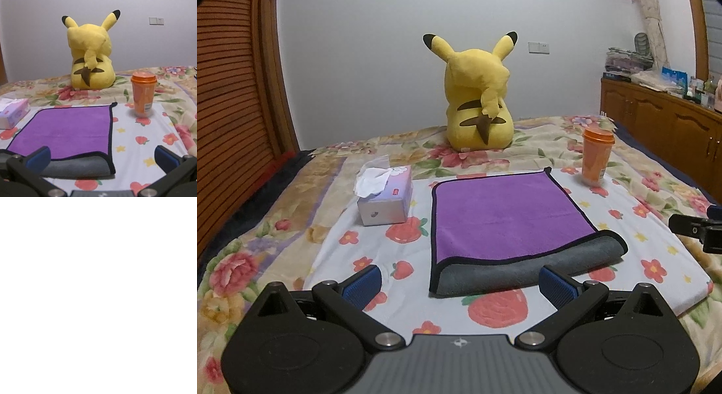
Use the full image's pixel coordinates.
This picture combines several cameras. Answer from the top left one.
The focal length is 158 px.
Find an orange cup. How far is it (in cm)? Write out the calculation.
Location: (143, 97)
Edge pixels: (144, 71), (144, 117)
Size in the image = 117 - 71 = 46 px
Actual size ≈ 14.5 cm
Depth = focal length × actual size / size in the image = 158 × 14.5 / 46 = 49.8 cm
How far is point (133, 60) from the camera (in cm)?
170.3
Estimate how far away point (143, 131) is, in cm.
42.6
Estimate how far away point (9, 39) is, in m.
1.607
